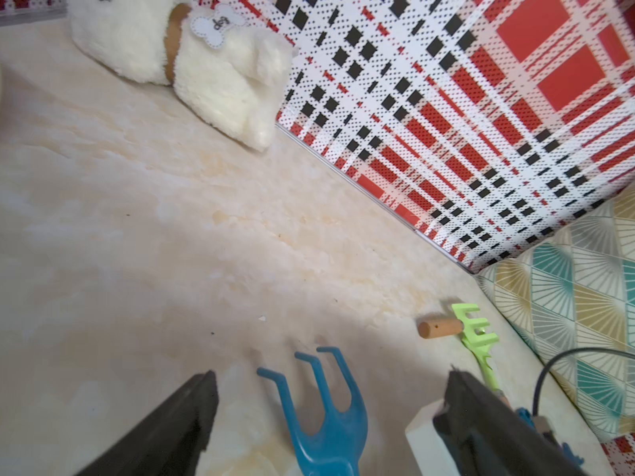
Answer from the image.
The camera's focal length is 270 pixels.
How far away does the spot at pixel (41,425) sit from the point where this was shot? In inches, please.
5.8 in
If I'm looking through this camera, how far away is the spot at pixel (259,423)? In inches, please.
8.1 in
Along the viewing direction, how far away is the spot at pixel (461,139)? In inches, please.
19.6 in
the depth at the spot at pixel (293,94)? In inches, please.
19.2 in
